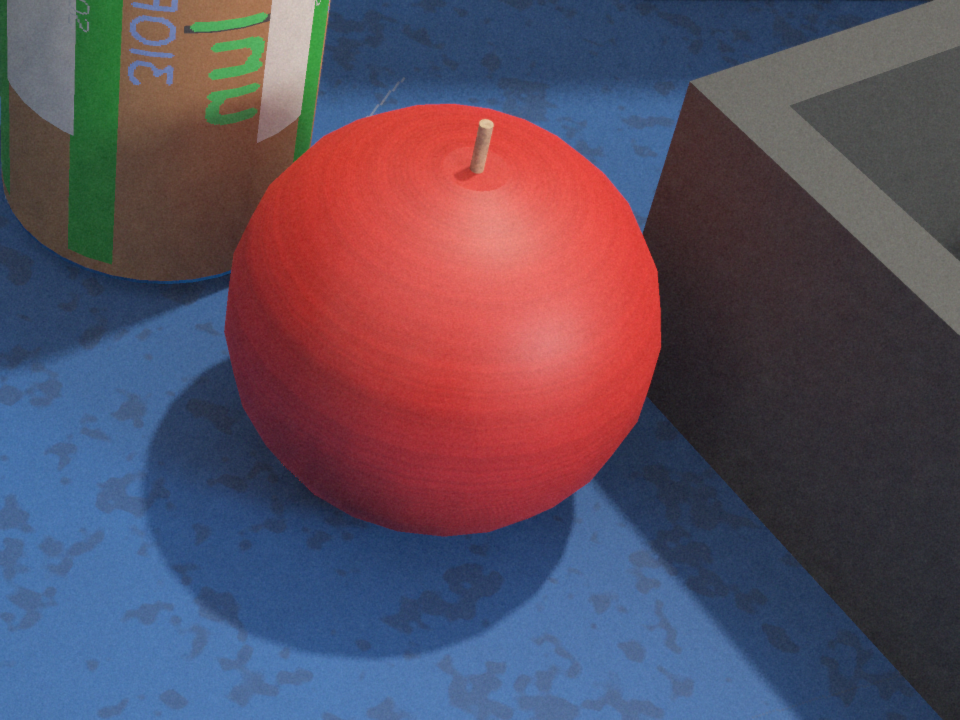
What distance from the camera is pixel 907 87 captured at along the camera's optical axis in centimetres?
38.8

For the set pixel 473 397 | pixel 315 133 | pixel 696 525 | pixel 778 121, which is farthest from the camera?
pixel 315 133

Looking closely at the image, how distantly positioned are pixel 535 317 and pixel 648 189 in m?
0.140

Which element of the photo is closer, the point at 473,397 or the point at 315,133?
the point at 473,397

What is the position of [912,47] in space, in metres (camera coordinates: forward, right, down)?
(0.386, 0.087, -0.063)

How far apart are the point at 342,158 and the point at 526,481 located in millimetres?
66

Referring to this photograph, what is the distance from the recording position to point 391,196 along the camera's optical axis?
33.1cm

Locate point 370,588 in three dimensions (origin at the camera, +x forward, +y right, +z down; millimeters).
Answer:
(365, -21, 43)

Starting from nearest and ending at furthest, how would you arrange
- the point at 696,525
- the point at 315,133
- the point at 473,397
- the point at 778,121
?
1. the point at 473,397
2. the point at 778,121
3. the point at 696,525
4. the point at 315,133

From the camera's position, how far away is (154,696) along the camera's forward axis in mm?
340

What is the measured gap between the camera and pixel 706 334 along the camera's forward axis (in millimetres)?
387

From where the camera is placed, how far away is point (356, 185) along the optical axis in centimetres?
33.5

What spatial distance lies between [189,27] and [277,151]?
0.043 m

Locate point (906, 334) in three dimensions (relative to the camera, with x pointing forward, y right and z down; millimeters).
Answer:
(339, 75, -4)

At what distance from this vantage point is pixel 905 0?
20.98 inches

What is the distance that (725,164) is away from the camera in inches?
14.37

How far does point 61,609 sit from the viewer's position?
0.350m

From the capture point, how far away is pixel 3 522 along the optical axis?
361 mm

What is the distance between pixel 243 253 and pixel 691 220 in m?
0.090

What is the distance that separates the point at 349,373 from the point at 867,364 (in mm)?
96

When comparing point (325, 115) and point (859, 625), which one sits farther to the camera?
point (325, 115)

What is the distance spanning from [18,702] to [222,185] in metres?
0.113
